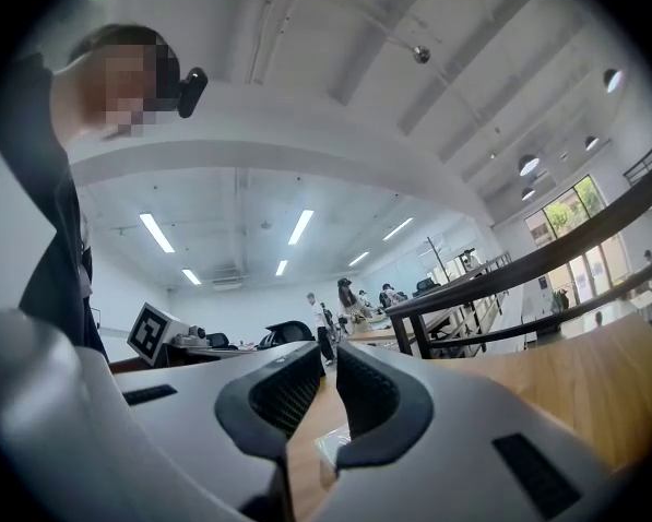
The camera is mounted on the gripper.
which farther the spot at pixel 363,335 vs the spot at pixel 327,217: The spot at pixel 327,217.
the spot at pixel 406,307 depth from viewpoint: 81 centimeters.
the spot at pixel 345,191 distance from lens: 373 centimeters.
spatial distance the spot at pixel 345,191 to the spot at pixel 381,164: 233 centimeters.
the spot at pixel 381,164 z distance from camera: 150 centimeters.
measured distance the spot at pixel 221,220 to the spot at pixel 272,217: 115 centimeters.
